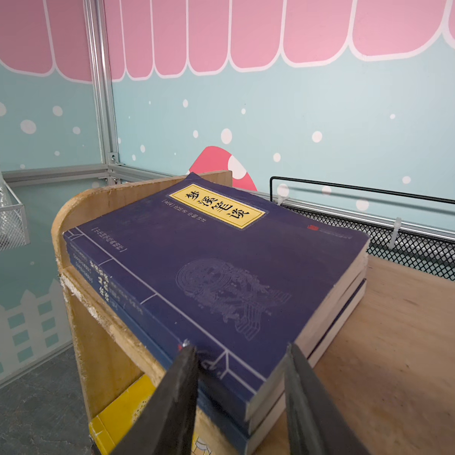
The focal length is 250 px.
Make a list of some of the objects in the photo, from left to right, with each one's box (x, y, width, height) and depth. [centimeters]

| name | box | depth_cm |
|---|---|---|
| dark blue book | [64, 174, 304, 248] | 13.7 |
| yellow book | [89, 375, 123, 80] | 24.2 |

